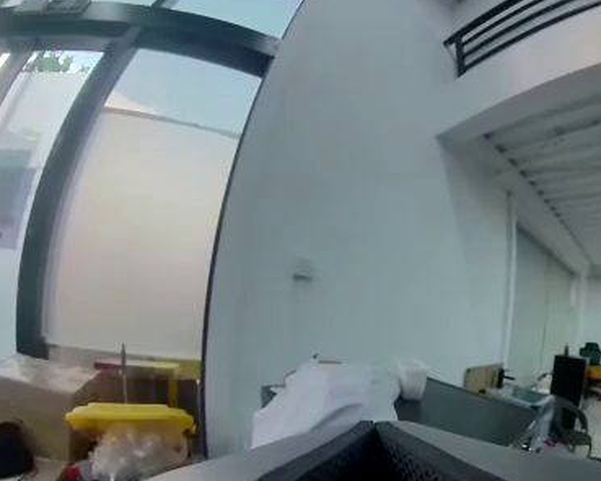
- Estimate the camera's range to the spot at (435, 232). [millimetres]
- About 1426 mm
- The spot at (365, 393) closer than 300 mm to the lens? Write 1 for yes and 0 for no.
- 0
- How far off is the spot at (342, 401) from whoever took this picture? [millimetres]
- About 357 mm
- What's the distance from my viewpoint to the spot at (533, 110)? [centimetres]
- About 103.1 cm
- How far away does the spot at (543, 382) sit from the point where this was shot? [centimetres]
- About 194.7 cm
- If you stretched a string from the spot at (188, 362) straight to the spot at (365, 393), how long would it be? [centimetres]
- About 113.7 cm
